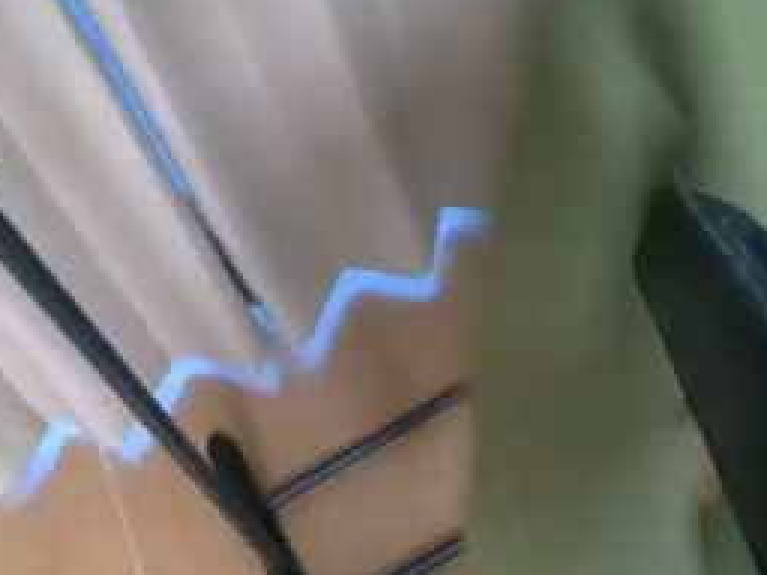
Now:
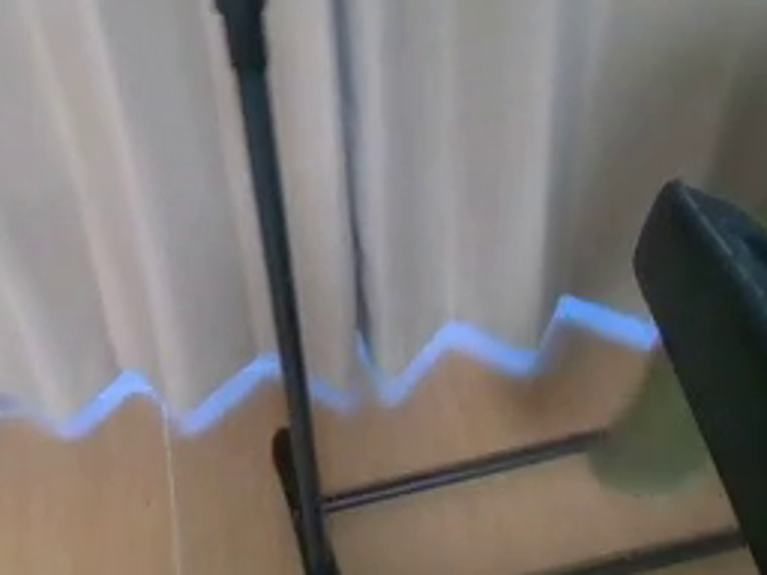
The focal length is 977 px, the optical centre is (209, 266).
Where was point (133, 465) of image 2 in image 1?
[82, 508]
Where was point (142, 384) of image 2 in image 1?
[73, 429]
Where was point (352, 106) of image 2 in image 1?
[154, 129]
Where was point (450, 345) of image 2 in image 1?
[352, 291]
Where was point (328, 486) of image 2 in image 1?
[273, 476]
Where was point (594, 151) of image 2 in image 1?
[422, 86]
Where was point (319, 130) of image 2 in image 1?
[131, 161]
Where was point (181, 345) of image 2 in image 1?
[85, 388]
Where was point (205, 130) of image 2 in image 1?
[24, 190]
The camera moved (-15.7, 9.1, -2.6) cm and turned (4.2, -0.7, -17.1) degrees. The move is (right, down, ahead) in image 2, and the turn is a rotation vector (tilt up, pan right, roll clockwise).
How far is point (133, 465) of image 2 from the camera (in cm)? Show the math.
Same point in image 1: (82, 508)
Lens distortion: small
Without the rotation = (82, 508) rotated by (-4.2, 0.7, 17.1) degrees = (14, 536)
Disparity in x = 14 - 133 = -119 px
Pixels from centre = 14 - 209 = -195 px
Depth = (focal length * move right - pixels from centre * move ahead) / disparity = (977 * (-15.7) - (-195) * (-2.6)) / (-119) = (-15338.9 - 507) / (-119) = -15845.9 / (-119) = 133.2 cm
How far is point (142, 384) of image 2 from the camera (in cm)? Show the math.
Same point in image 1: (73, 429)
Lens distortion: small
Without the rotation = (73, 429) rotated by (-4.2, 0.7, 17.1) degrees = (30, 456)
Disparity in x = 30 - 142 = -112 px
Pixels from centre = 30 - 209 = -179 px
Depth = (focal length * move right - pixels from centre * move ahead) / disparity = (977 * (-15.7) - (-179) * (-2.6)) / (-112) = (-15338.9 - 465.4) / (-112) = -15804.3 / (-112) = 141.1 cm
